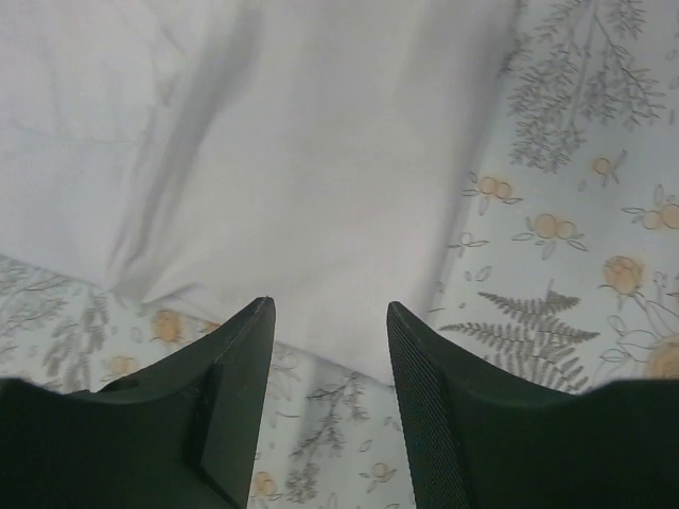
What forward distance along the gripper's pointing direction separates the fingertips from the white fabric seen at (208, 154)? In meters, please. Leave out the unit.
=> 0.129
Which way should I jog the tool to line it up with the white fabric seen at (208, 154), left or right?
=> left
